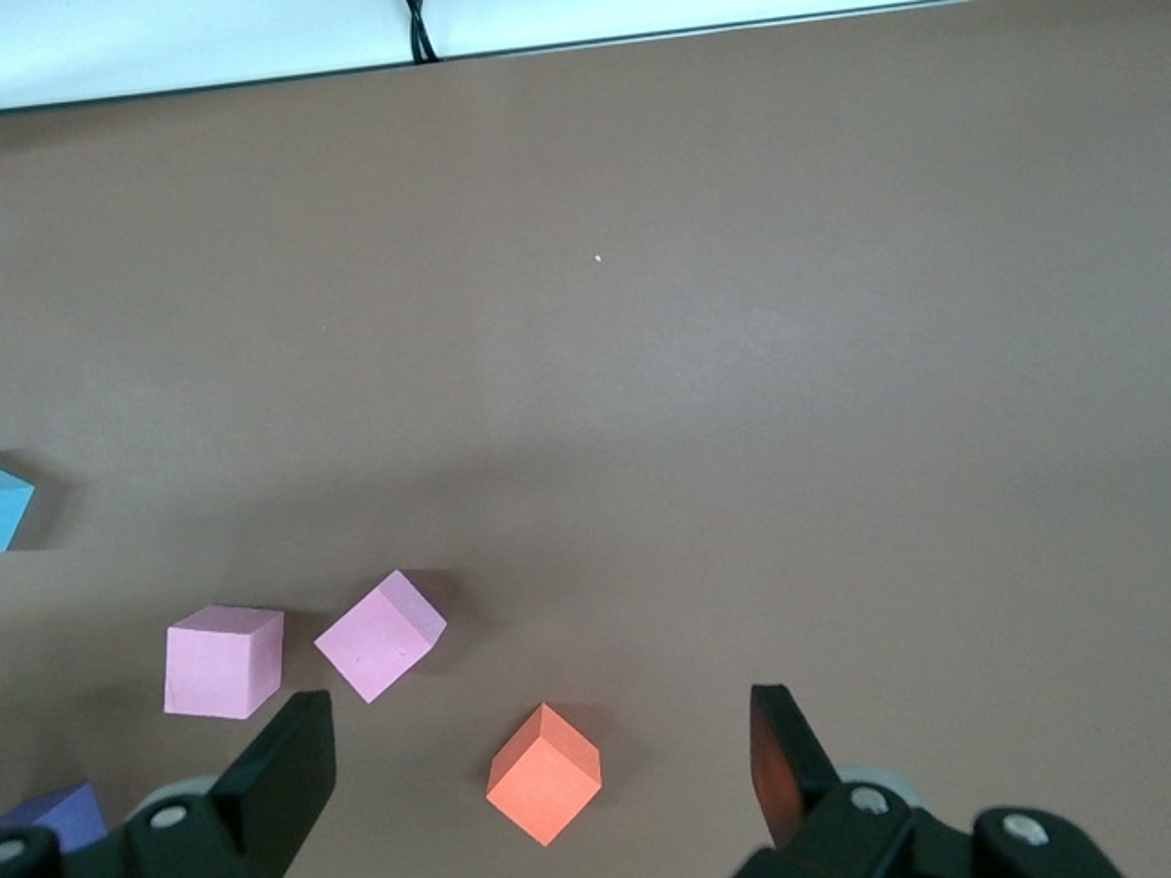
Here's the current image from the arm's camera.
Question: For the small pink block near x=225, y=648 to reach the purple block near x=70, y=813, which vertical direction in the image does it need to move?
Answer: down

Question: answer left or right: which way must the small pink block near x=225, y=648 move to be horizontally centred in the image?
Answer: right

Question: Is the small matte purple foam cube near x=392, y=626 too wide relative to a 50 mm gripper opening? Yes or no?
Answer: yes

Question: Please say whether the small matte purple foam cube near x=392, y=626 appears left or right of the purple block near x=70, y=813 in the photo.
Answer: right

